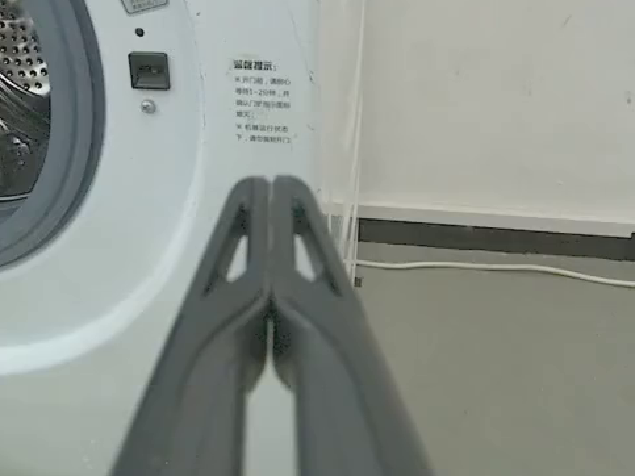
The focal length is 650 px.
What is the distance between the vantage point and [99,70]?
1.172 ft

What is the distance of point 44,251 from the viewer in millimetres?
437

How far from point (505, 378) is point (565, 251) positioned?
0.825 feet

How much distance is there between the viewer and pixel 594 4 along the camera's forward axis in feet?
2.55

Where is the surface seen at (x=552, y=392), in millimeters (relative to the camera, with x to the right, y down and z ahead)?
(266, 173, 790)

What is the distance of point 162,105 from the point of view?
1.177 ft

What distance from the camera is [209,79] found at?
32.5 cm

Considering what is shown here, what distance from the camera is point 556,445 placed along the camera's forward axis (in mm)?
737

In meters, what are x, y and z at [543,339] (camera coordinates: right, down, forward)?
(0.279, 0.124, 0.857)

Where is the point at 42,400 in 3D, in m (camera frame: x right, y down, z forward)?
(-0.210, 0.123, 0.491)

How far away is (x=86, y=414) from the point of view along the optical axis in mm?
493

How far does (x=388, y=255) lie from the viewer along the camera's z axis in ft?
3.24

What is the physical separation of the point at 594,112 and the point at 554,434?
40.1 centimetres

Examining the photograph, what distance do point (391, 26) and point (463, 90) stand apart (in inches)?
5.08

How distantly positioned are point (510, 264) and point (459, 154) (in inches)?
7.00

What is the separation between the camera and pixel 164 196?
15.45 inches

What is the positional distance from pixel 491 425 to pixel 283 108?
1.782 ft
